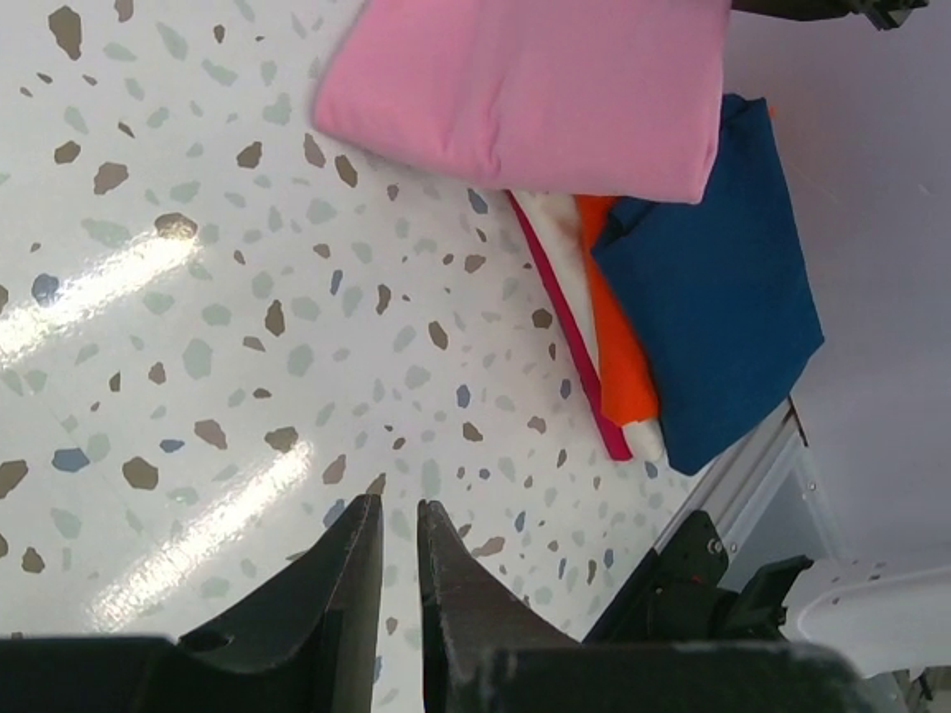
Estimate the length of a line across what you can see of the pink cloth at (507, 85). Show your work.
Physical size ≈ 21.8 cm
Opposite edges: (328, 70), (719, 103)
Size in pixels = √((719 - 328)² + (103 - 70)²) = 392 px
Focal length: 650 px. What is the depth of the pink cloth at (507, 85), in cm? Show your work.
Distance = focal length × physical size / size in pixels = 650 × 21.8 / 392 = 36.1 cm
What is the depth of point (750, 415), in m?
0.496
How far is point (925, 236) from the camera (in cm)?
50.1
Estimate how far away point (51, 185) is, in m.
0.305
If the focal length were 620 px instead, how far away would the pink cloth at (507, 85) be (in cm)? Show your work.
Distance = focal length × physical size / size in pixels = 620 × 21.8 / 392 = 34.5 cm
